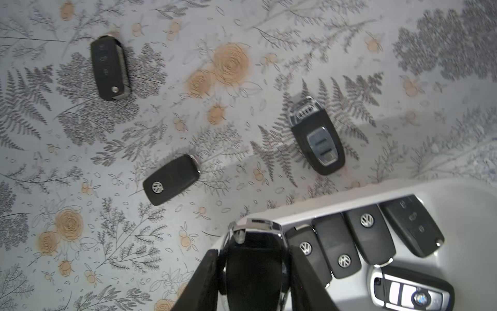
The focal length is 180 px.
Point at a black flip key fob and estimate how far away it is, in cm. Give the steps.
Position in the image: (413, 224)
Edges: (397, 234), (428, 213)
Size in pixels = √((428 − 397)² + (234 − 213)²) = 37 px
Physical size ≈ 3.5 cm
Depth = focal length × physical size ÷ size in pixels = 180 × 3.5 ÷ 37 = 17.0 cm
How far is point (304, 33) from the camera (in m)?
0.190
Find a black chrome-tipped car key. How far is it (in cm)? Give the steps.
Position in the image: (313, 128)
Edges: (299, 101), (334, 171)
Size in pixels = √((334 − 299)² + (171 − 101)²) = 78 px
Physical size ≈ 7.7 cm
Depth = focal length × physical size ÷ size in pixels = 180 × 7.7 ÷ 78 = 17.8 cm
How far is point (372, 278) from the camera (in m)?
0.185
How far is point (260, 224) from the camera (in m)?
0.090
